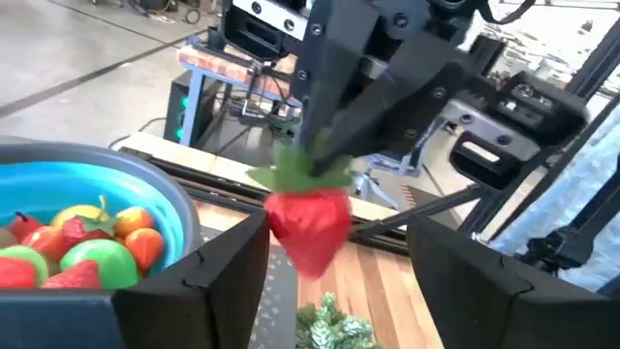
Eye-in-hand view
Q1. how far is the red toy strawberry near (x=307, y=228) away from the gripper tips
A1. around 0.5 in

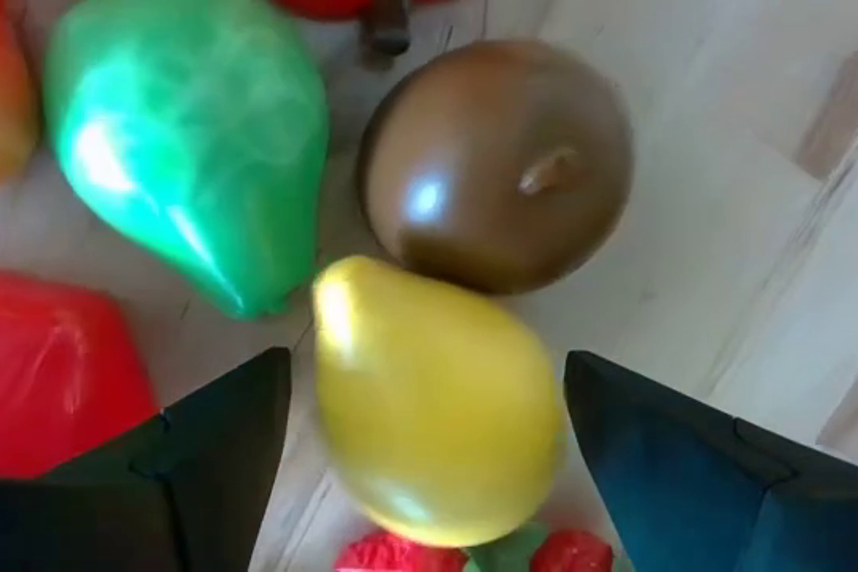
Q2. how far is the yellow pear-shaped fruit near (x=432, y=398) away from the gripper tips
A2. around 1.2 in

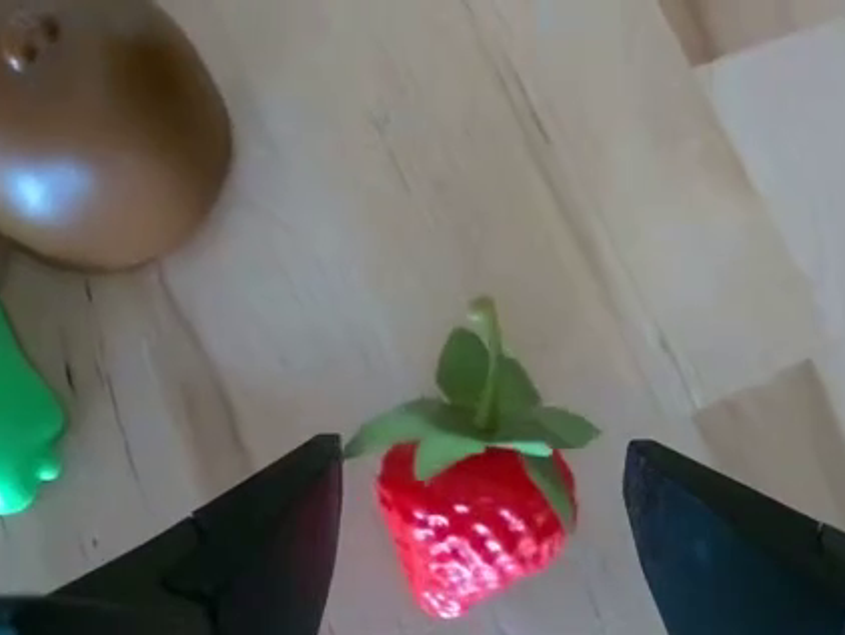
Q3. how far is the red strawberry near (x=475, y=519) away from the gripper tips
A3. around 0.5 in

